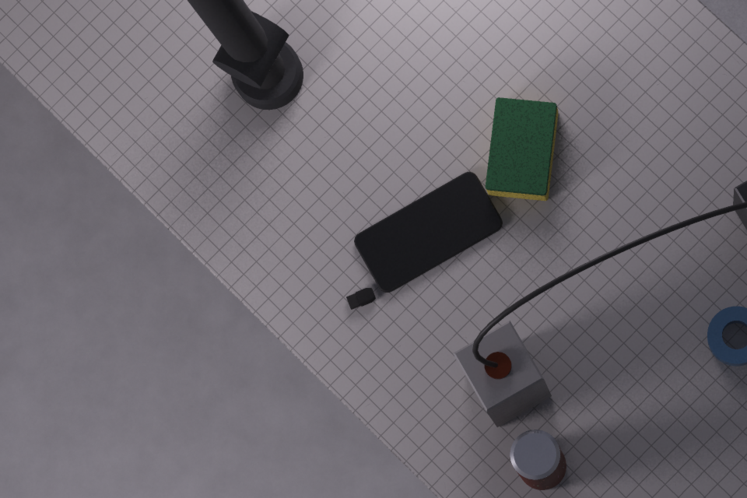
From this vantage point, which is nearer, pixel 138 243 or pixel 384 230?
pixel 384 230

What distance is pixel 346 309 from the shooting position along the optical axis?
2925 millimetres

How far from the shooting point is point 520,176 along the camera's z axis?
9.483 ft

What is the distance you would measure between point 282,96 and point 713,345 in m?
0.559

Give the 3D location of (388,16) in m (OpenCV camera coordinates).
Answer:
(0.017, -0.266, 2.980)

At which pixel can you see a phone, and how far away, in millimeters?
(428, 232), 2920 millimeters

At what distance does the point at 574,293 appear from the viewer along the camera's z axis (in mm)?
2896

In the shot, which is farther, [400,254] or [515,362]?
[400,254]

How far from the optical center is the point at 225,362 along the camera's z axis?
12.513 ft

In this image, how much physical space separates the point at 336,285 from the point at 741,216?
45.8 cm

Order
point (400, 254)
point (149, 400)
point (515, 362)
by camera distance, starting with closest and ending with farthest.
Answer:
point (515, 362)
point (400, 254)
point (149, 400)

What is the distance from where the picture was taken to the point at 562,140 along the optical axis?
292.9cm

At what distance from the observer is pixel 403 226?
2.925 metres

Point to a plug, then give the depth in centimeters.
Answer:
[361, 298], 291.4 centimeters

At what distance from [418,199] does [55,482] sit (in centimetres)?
109.8

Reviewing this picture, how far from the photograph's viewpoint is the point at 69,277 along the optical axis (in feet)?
12.685

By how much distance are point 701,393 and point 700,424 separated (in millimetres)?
34

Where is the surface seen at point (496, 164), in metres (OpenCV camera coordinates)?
(0.137, -0.094, 2.896)

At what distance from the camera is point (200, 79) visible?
9.823 ft
